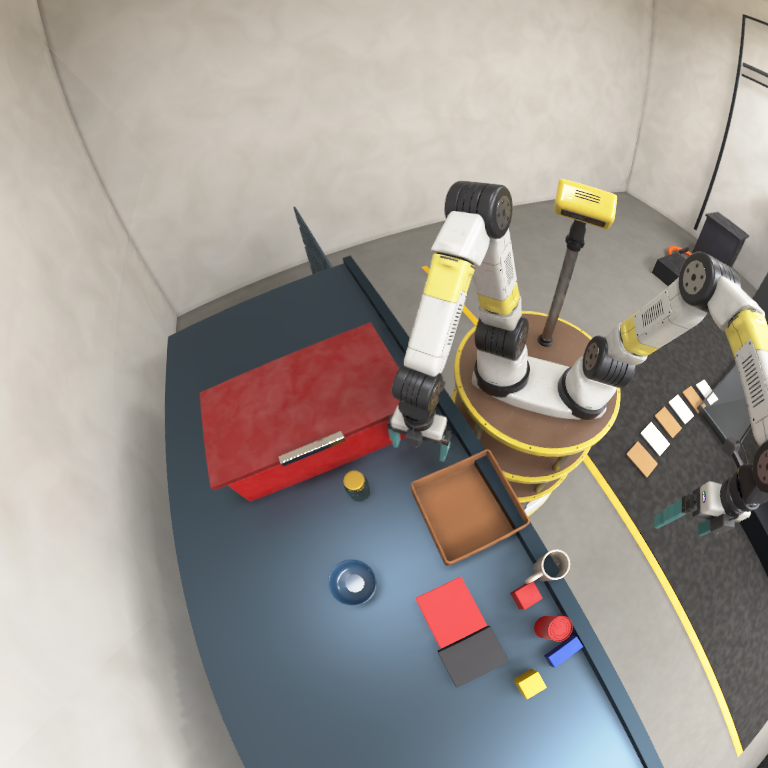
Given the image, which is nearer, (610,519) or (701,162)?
(610,519)

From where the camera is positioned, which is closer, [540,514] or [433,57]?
[540,514]

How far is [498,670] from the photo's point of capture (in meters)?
0.553

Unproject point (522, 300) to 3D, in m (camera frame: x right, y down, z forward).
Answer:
(1.102, -0.664, 2.532)

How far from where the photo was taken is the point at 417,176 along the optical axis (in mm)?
2894

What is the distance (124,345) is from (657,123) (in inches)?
259.33

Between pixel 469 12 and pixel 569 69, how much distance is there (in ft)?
4.771

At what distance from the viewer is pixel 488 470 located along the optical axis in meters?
0.827

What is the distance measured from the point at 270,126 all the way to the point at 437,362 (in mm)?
2656

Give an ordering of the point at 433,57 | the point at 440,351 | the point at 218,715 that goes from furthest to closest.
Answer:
the point at 433,57 > the point at 218,715 > the point at 440,351

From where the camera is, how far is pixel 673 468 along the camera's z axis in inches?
61.17

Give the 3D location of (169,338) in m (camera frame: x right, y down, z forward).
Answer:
(-0.970, -0.206, 1.338)

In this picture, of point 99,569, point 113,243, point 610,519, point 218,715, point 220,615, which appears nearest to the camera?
point 220,615

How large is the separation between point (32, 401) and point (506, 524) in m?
1.710

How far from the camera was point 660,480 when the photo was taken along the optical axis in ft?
5.028

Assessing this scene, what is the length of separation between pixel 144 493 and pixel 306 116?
2860 mm

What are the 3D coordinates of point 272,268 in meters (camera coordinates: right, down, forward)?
(-1.068, -1.106, 3.051)

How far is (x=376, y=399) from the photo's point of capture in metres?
0.848

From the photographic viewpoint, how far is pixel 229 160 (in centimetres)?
212.9

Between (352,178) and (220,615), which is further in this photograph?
(352,178)

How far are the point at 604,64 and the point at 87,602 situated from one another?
6.120 metres

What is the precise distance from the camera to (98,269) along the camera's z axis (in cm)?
160.0

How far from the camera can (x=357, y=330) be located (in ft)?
3.279
